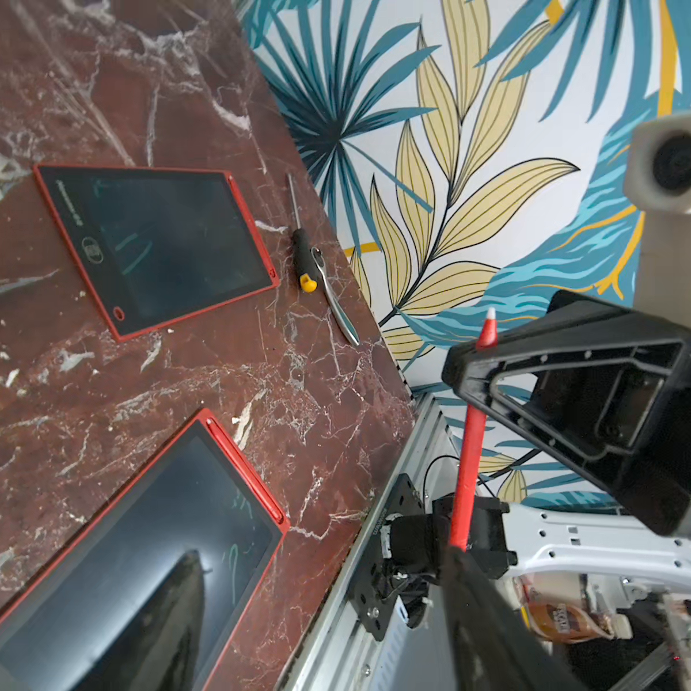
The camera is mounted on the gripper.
lateral correction for the slim red stylus at pixel x=469, y=473: right
the slim red stylus at pixel x=469, y=473 camera distance: 171 mm
